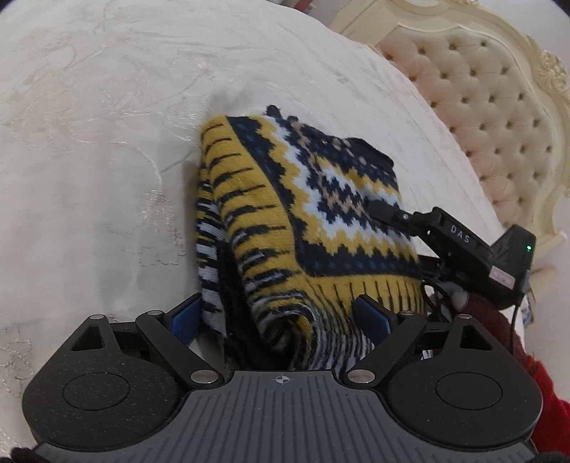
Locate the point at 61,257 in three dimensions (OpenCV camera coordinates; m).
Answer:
(-0.103, 0.009, 0.092)

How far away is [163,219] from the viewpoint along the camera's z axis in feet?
0.438

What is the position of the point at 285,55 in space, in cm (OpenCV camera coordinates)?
(0.8, -29.4, 34.7)

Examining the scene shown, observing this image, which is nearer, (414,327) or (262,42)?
(414,327)

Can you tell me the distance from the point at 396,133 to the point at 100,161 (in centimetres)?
60.6

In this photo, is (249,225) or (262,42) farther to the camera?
(262,42)

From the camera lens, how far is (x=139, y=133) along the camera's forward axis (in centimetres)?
14.3

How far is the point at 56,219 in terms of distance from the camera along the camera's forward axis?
0.095 metres

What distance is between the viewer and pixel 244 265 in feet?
0.420

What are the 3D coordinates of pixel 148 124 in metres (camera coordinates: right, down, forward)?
(-0.088, -0.077, 0.149)

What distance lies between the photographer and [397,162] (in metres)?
0.442

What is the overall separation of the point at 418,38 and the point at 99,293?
4.523 ft

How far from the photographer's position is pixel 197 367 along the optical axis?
0.211 feet

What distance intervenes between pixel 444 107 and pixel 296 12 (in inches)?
31.65

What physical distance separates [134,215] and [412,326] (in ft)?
0.452

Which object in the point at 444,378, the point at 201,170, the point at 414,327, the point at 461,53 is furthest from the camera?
the point at 461,53

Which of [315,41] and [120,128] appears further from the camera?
[315,41]

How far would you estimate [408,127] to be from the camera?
2.292 ft

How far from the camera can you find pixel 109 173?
12.3 centimetres

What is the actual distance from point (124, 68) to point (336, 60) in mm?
552

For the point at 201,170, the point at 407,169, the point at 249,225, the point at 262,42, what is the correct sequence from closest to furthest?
the point at 249,225 → the point at 201,170 → the point at 262,42 → the point at 407,169

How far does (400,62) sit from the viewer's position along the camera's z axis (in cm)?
92.8

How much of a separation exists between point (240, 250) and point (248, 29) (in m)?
0.380
